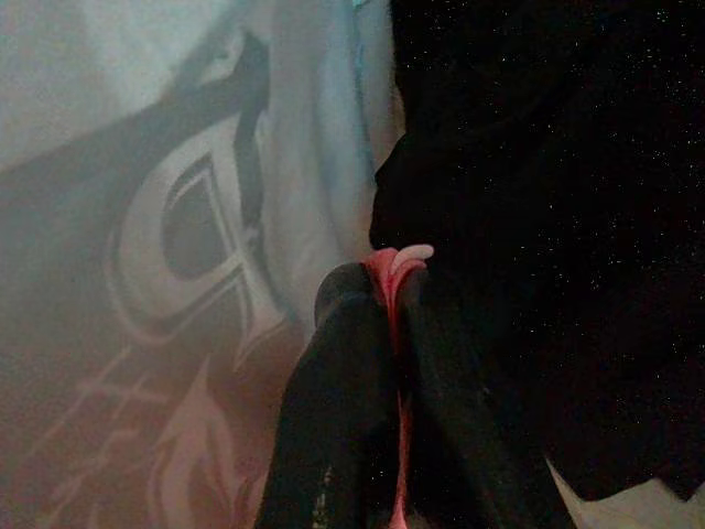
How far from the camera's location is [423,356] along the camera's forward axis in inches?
2.53

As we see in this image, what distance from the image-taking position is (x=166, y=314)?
15.4cm

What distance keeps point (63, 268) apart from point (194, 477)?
113mm

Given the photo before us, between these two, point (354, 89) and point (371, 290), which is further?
point (354, 89)

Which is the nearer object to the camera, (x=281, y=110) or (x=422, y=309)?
(x=422, y=309)

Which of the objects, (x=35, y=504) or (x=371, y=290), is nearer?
(x=371, y=290)

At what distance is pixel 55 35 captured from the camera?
99mm

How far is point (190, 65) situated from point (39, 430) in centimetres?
11.4

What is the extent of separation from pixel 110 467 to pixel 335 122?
0.214 meters

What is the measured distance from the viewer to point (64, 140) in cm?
10.6

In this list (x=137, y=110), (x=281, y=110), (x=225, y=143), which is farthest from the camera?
(x=281, y=110)

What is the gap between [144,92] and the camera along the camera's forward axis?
127mm

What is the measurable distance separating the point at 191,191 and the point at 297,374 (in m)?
0.110

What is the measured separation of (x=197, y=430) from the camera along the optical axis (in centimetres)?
18.1

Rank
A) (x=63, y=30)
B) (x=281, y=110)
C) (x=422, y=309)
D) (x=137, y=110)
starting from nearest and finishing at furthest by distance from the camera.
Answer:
(x=422, y=309)
(x=63, y=30)
(x=137, y=110)
(x=281, y=110)

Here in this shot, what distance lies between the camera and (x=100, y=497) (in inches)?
5.43

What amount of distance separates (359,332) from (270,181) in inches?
6.16

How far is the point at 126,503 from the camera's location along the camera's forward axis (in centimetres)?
14.9

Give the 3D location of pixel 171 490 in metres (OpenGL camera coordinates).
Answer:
(-0.070, -0.085, -0.171)

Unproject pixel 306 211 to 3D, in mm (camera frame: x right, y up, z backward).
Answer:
(-28, 33, -259)

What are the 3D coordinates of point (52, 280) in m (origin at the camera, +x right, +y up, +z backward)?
(-0.075, -0.003, -0.111)

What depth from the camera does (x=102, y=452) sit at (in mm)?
136

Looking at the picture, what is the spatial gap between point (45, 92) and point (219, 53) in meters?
0.072
